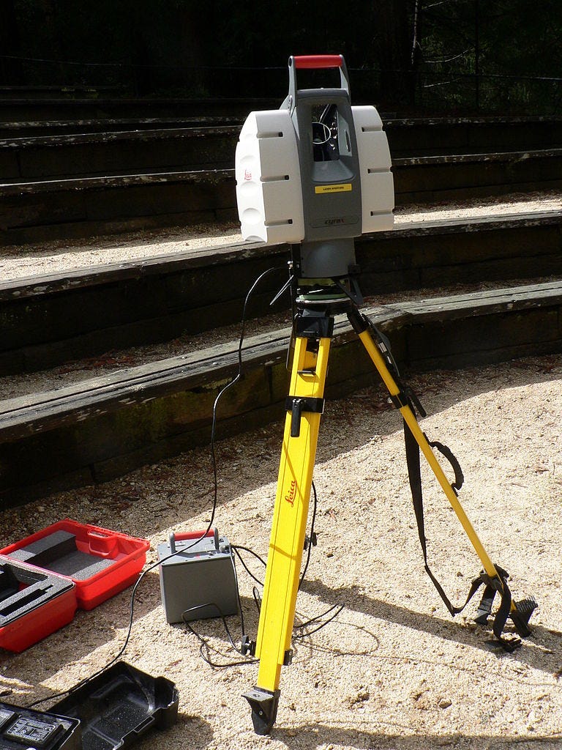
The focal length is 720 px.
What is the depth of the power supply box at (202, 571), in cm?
188.5
